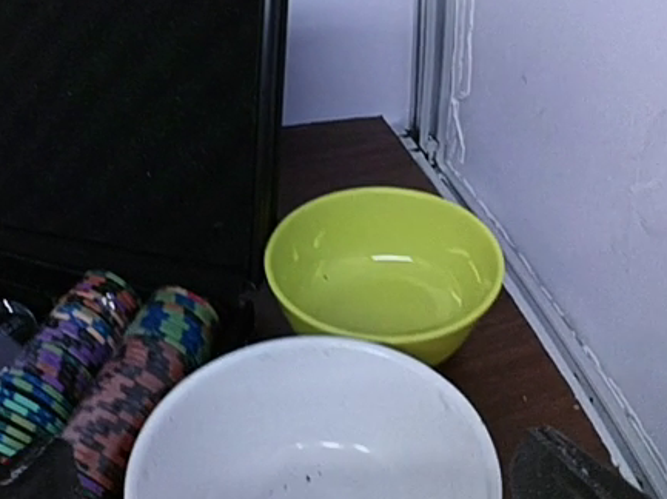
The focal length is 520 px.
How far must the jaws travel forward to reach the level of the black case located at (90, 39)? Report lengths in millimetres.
206 mm

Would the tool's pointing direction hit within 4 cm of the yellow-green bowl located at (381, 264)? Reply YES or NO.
NO

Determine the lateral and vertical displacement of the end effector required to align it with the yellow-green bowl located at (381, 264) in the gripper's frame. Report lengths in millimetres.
right 50 mm; down 63 mm

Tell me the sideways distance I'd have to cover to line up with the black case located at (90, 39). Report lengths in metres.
left 0.107 m

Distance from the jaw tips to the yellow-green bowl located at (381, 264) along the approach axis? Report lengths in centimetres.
18.2 cm

